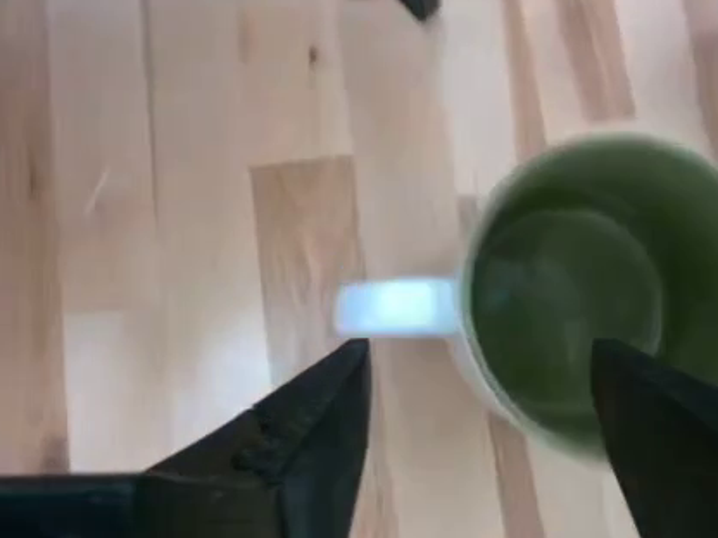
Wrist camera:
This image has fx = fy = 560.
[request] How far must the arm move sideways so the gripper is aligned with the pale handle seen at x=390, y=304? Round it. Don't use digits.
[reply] left: three centimetres
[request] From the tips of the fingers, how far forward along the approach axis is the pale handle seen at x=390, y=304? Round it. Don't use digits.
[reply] twelve centimetres
